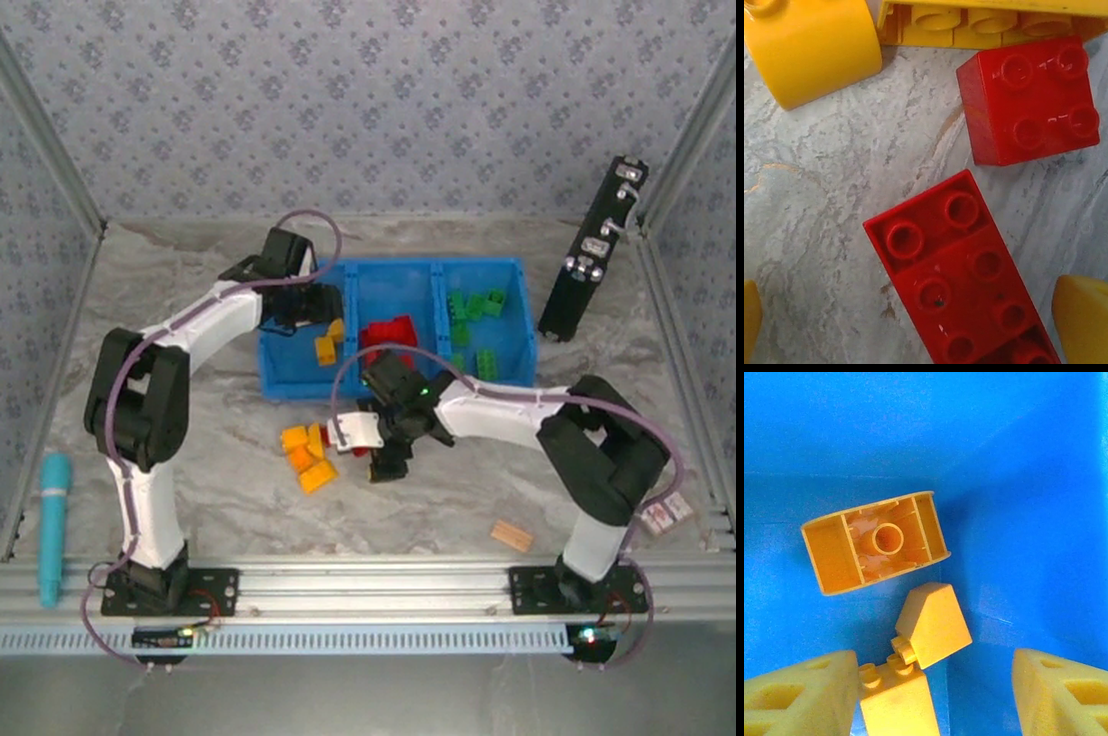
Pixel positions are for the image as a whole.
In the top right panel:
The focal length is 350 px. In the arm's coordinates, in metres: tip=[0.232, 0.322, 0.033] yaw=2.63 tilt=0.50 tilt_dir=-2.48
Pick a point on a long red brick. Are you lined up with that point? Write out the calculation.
Long red brick: pixel (961, 283)
Spot straight below the gripper: (907, 294)
Offset right in the image ≈ 0.014 m
Offset up in the image ≈ 0.003 m
Image right, in the arm's axes = (cos(yaw), sin(yaw)) = (cos(2.63), sin(2.63)) = (-0.872, 0.490)
Image up, in the arm's axes = (-sin(yaw), cos(yaw)) = (-0.490, -0.872)
Move = offset right · image right + offset up · image up = 0.014 · (-0.872, 0.490) + 0.003 · (-0.490, -0.872) = (-0.014, 0.004) m
Goal = tip + move = (0.232, 0.322) + (-0.014, 0.004) = (0.218, 0.326) m
Length of the move = √((-0.014)² + 0.004²) = 0.015 m
Lined up (within 0.02 m)? 0.015 < 0.02, so yes
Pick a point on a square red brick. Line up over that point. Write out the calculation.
Square red brick: pixel (1029, 102)
Spot straight below the gripper: (907, 294)
Offset right in the image ≈ 0.034 m
Offset up in the image ≈ 0.051 m
Image right, in the arm's axes = (cos(yaw), sin(yaw)) = (cos(2.63), sin(2.63)) = (-0.872, 0.490)
Image up, in the arm's axes = (-sin(yaw), cos(yaw)) = (-0.490, -0.872)
Move = offset right · image right + offset up · image up = 0.034 · (-0.872, 0.490) + 0.051 · (-0.490, -0.872) = (-0.055, -0.028) m
Goal = tip + move = (0.232, 0.322) + (-0.055, -0.028) = (0.177, 0.294) m
Length of the move = √((-0.055)² + (-0.028)²) = 0.062 m
Lined up to begin with (within 0.02 m)? 0.062 ≥ 0.02, so no
